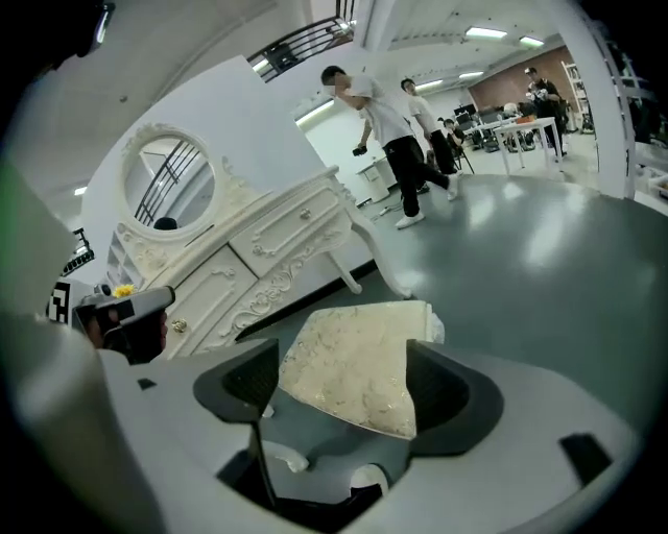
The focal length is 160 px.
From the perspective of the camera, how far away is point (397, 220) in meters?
1.735

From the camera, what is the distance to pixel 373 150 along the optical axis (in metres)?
2.807

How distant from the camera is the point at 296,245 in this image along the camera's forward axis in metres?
0.422

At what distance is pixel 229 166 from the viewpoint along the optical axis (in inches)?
23.62

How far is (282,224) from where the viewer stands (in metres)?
0.396

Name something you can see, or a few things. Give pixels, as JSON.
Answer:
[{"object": "seat", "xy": [355, 366]}]

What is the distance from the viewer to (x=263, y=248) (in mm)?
366

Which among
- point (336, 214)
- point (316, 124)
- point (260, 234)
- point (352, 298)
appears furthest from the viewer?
point (316, 124)

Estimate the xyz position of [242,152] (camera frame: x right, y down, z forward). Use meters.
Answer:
(-0.526, -0.622, 0.678)

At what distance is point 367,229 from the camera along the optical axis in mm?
624

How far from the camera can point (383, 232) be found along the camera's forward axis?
1689 millimetres

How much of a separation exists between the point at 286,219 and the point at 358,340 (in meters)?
0.344

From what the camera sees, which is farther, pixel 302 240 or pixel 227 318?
pixel 302 240

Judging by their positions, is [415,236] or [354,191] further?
[354,191]

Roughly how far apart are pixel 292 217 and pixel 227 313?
0.971ft

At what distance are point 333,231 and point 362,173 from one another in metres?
2.742

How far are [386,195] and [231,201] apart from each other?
2.946m

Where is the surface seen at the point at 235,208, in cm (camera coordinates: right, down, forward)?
(-48.3, -27.2, 63.8)
